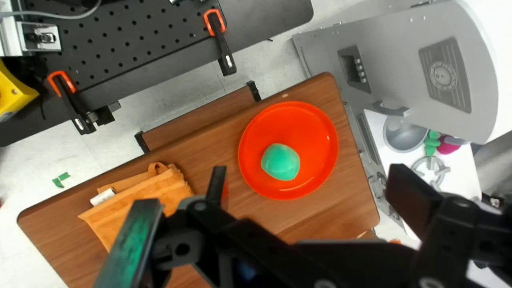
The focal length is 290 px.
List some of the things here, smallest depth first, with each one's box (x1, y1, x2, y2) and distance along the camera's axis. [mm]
black orange clamp: [47, 71, 96, 135], 467 mm
black perforated board: [26, 0, 220, 90], 472 mm
green object: [261, 144, 300, 181], 475 mm
black orange clamp: [203, 9, 237, 76], 480 mm
orange cloth bag: [78, 164, 194, 252], 493 mm
black perforated board: [0, 0, 314, 147], 502 mm
red plate: [238, 102, 338, 200], 527 mm
gray toy kitchen: [292, 0, 512, 238], 572 mm
green object: [424, 138, 441, 147], 956 mm
green object: [428, 130, 440, 140], 957 mm
pink toy: [437, 135, 460, 155], 958 mm
green object: [425, 145, 436, 157], 968 mm

